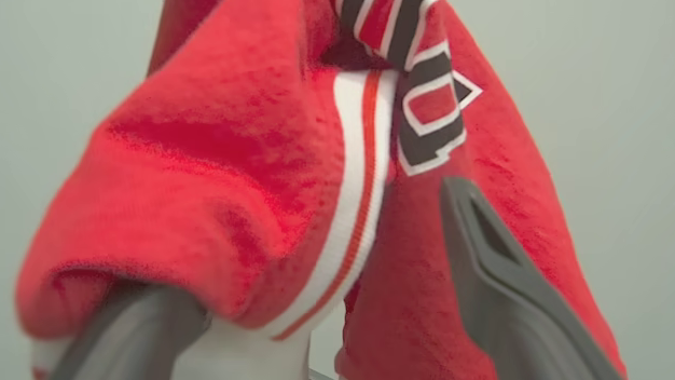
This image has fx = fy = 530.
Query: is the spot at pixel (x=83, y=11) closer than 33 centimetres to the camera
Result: no
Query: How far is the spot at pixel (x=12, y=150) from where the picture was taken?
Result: The spot at pixel (x=12, y=150) sits 57.2 centimetres from the camera.
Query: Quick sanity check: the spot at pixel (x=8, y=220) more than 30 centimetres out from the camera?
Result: yes
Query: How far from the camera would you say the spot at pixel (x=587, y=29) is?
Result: The camera sees the spot at pixel (x=587, y=29) at a depth of 57.1 centimetres.
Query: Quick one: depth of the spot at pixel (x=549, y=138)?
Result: In this image, the depth of the spot at pixel (x=549, y=138) is roughly 62.0 centimetres.
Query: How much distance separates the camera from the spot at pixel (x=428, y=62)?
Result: The depth of the spot at pixel (x=428, y=62) is 12.9 centimetres.
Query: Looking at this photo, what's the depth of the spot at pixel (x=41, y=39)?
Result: From where the picture was taken, the spot at pixel (x=41, y=39) is about 56.2 centimetres away.
